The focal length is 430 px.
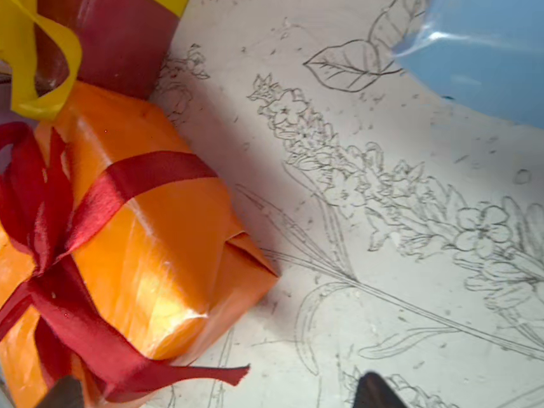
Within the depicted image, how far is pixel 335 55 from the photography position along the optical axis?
0.752ft

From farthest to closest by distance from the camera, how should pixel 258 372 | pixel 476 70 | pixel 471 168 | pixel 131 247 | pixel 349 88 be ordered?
pixel 258 372 → pixel 349 88 → pixel 471 168 → pixel 131 247 → pixel 476 70

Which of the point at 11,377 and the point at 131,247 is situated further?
the point at 11,377

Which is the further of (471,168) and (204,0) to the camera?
(204,0)

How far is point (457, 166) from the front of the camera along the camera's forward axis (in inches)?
8.21

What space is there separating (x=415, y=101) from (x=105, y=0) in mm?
165

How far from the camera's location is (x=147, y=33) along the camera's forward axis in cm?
24.3

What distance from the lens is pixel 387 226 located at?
0.222 meters

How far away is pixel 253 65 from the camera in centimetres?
24.8

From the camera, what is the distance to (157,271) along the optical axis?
7.13 inches

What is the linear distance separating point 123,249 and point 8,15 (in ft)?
0.440

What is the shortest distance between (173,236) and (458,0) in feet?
0.441

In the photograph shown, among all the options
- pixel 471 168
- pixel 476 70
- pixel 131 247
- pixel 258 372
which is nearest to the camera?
pixel 476 70

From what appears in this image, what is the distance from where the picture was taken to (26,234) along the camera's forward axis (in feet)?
0.639

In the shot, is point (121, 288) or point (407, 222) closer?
point (121, 288)

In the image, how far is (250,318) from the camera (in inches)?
9.93

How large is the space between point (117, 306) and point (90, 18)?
137 mm

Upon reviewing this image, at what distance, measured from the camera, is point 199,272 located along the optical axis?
185 millimetres

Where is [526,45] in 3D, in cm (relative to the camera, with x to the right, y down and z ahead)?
(7.2, -4.3, 13.0)

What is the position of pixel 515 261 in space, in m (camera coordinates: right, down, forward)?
(0.101, 0.021, 0.201)

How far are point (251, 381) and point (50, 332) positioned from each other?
11.3cm

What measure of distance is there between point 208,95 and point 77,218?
0.355 ft

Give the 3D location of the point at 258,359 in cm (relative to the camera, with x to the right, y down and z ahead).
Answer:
(-1.0, 8.0, 25.0)
